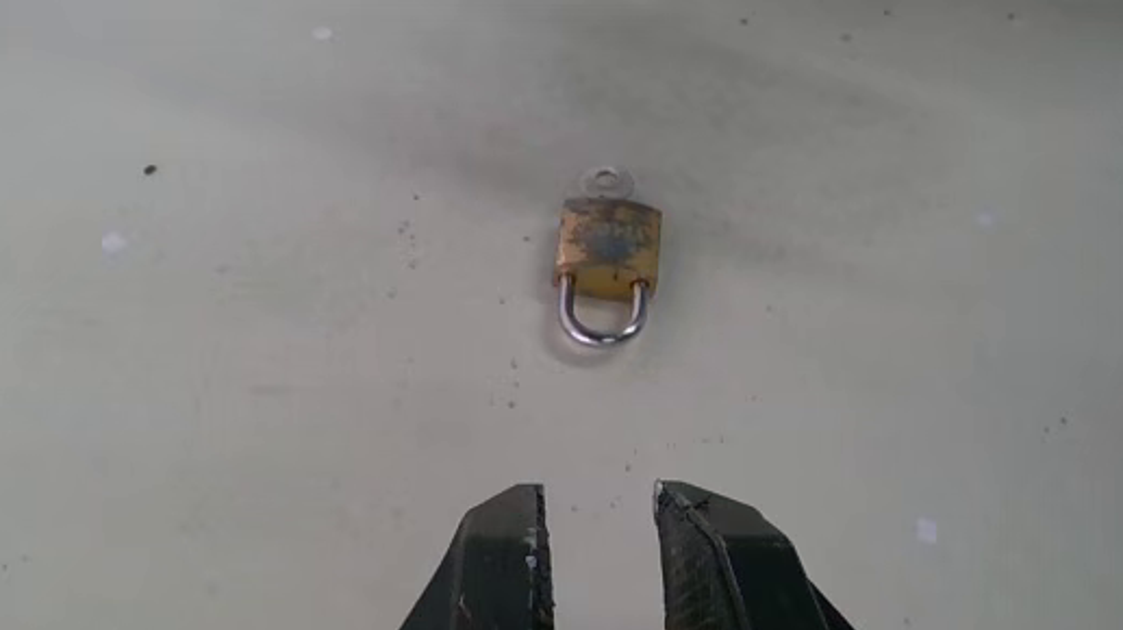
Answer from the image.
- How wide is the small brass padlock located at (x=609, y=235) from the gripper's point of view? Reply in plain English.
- That'd be about 2.2 centimeters.
